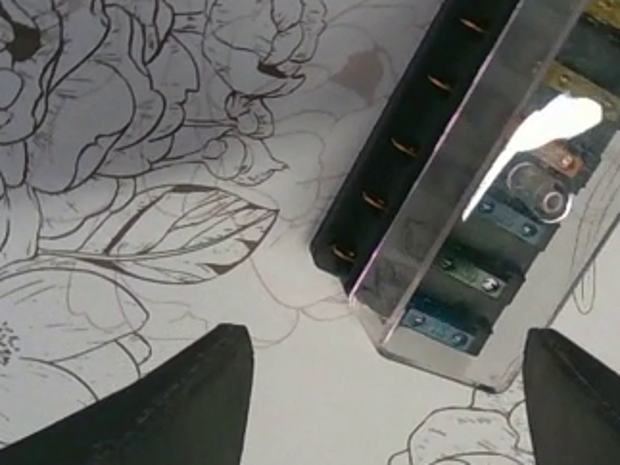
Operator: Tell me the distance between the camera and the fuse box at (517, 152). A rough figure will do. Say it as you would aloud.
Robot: sixteen centimetres
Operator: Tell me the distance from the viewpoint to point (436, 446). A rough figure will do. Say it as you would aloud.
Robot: twenty-three centimetres
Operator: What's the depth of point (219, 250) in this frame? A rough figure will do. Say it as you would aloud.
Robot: twenty centimetres
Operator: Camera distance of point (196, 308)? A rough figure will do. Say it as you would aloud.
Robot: twenty centimetres
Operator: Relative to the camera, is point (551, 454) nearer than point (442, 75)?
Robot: yes
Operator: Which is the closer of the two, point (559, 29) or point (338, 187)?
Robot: point (559, 29)
